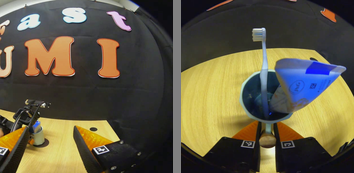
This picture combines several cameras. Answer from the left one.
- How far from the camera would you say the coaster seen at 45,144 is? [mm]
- 313 millimeters.
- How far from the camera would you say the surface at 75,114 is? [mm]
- 617 millimeters.
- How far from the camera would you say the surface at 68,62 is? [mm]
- 539 millimeters.
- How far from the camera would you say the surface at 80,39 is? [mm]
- 520 millimeters.
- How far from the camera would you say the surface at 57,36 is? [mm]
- 502 millimeters.
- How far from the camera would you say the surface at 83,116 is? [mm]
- 625 millimeters.
